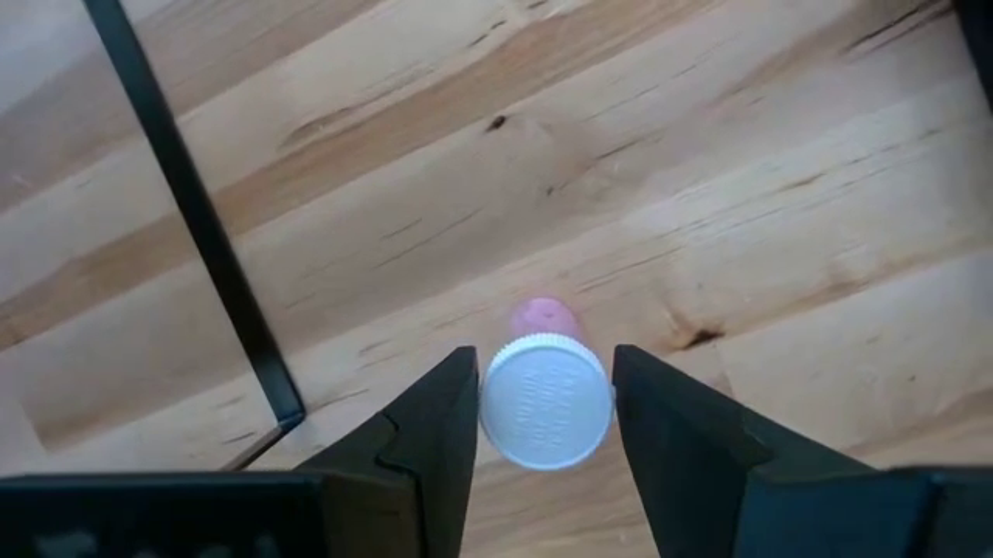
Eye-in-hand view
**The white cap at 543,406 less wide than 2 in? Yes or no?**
Yes.

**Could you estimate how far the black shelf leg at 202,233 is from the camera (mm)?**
Approx. 175 mm.

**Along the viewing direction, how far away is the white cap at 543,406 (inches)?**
Approx. 3.9 in.

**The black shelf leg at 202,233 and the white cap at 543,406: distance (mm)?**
Approx. 143 mm.

